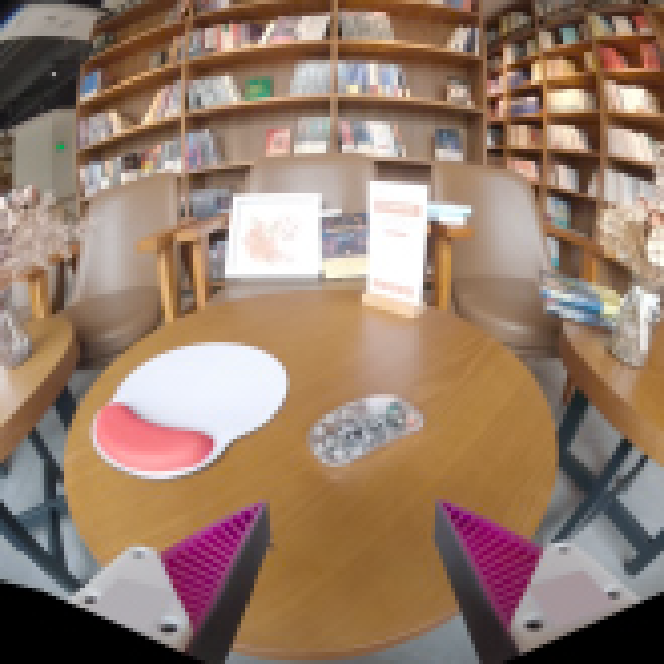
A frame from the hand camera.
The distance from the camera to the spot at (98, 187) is 184.5 cm.
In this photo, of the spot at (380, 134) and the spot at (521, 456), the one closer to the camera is the spot at (521, 456).
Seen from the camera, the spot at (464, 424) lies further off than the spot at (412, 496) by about 7.9 cm.
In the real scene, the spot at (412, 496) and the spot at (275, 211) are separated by 103.4 cm, point to point.
